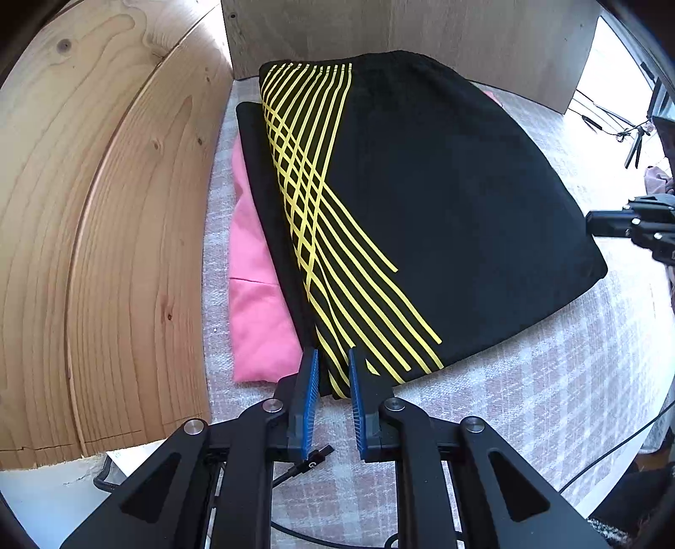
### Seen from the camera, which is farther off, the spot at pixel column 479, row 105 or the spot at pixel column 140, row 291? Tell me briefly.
The spot at pixel column 479, row 105 is deeper.

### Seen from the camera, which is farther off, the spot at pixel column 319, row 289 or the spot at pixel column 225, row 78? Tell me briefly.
The spot at pixel column 225, row 78 is deeper.

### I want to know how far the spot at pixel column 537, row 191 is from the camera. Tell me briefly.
Maybe 152 millimetres.

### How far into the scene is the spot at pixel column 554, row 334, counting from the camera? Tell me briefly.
Somewhere near 139 millimetres.

